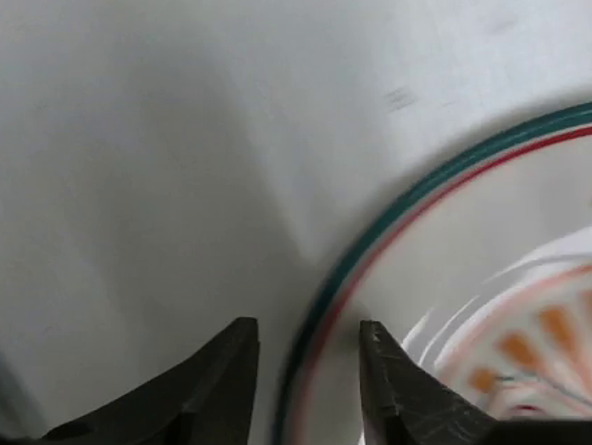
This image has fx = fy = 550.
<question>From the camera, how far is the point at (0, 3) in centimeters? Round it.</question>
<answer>14</answer>
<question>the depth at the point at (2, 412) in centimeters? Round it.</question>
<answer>17</answer>
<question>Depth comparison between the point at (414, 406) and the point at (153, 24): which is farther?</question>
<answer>point at (153, 24)</answer>
